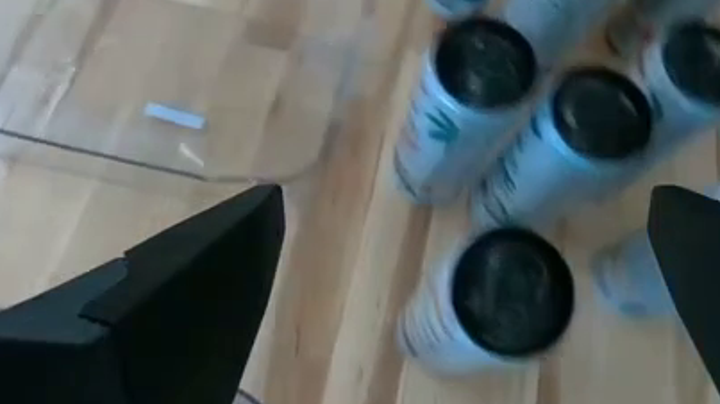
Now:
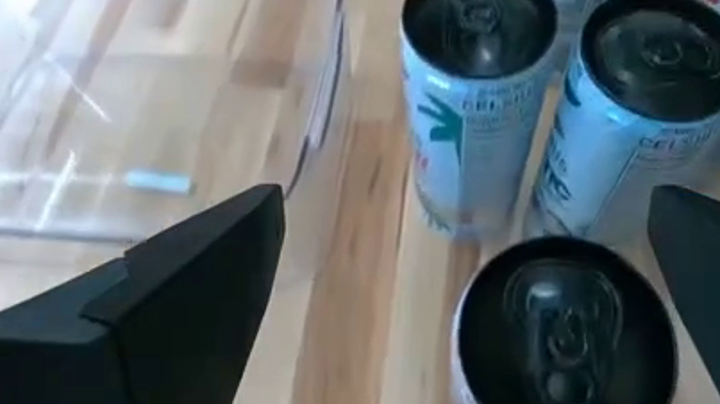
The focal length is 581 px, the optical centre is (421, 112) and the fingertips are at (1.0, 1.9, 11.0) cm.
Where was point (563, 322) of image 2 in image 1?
[509, 281]
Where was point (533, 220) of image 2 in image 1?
[477, 197]
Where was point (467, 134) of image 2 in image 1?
[458, 141]
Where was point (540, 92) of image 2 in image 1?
[512, 117]
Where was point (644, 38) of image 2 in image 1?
[593, 100]
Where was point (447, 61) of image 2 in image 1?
[456, 88]
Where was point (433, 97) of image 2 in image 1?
[441, 111]
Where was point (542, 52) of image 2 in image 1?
[522, 94]
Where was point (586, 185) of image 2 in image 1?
[530, 187]
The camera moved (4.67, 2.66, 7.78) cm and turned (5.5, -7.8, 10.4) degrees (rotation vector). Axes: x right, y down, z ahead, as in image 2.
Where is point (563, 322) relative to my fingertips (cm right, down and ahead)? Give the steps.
In image 1: (509, 281)
Lens distortion: small
With the camera's turn undone = (509, 281) rotated by (-5.5, 7.8, -10.4) degrees = (633, 323)
Shift in x = 633 - 563 = 70 px
Pixels from centre = 633 - 421 = 212 px
Depth = (focal length × move right - pixels from centre × move ahead) / shift = (581 × 4.67 - 212 × 7.78) / 70 = (2713.27 - 1649.36) / 70 = 1063.91 / 70 = 15.2 cm
Right of the camera = (x - centre x) × depth / focal length = (563 - 421) × 15.2 / 581 = 3.7 cm
Down from the camera = (y - centre y) × depth / focal length = (322 - 112) × 15.2 / 581 = 5.5 cm
Offset = (right, down, depth) - fingertips = (3.7, 5.5, 15.2) - (1.0, 1.9, 11.0) = (2.7, 3.6, 4.2) cm
Between the fingers? no
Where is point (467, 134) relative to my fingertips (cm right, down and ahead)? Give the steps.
In image 1: (458, 141)
Lens distortion: small
With the camera's turn undone = (458, 141) rotated by (-5.5, 7.8, -10.4) degrees = (549, 184)
Shift in x = 549 - 467 = 82 px
Pixels from centre = 549 - 421 = 128 px
Depth = (focal length × move right - pixels from centre × move ahead) / shift = (581 × 4.67 - 128 × 7.78) / 82 = (2713.27 - 995.84) / 82 = 1717.43 / 82 = 20.9 cm
Right of the camera = (x - centre x) × depth / focal length = (467 - 421) × 20.9 / 581 = 1.7 cm
Down from the camera = (y - centre y) × depth / focal length = (134 - 112) × 20.9 / 581 = 0.8 cm
Offset = (right, down, depth) - fingertips = (1.7, 0.8, 20.9) - (1.0, 1.9, 11.0) = (0.7, -1.1, 9.9) cm
Between the fingers? no
